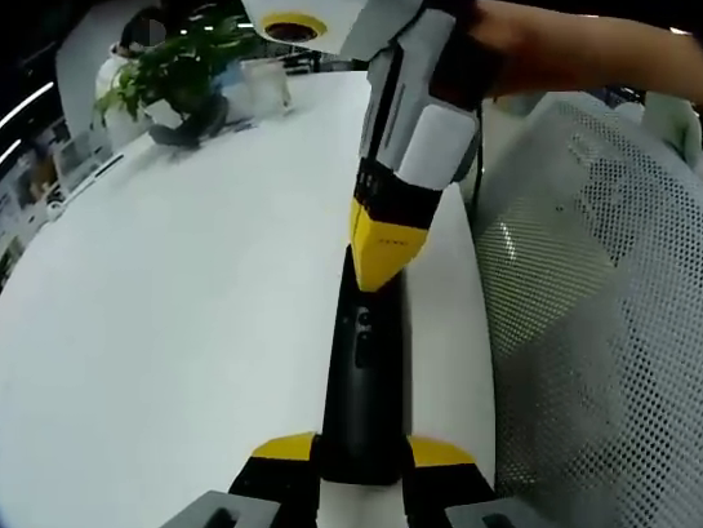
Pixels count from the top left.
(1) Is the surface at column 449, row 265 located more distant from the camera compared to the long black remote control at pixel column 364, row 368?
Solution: Yes
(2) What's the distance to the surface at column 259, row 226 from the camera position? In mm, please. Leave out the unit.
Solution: 236
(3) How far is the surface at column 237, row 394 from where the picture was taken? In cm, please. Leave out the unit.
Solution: 13.3
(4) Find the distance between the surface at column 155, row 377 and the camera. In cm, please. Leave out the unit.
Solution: 13.9
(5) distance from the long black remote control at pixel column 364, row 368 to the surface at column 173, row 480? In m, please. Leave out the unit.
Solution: 0.134
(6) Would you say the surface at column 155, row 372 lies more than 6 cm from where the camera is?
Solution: Yes
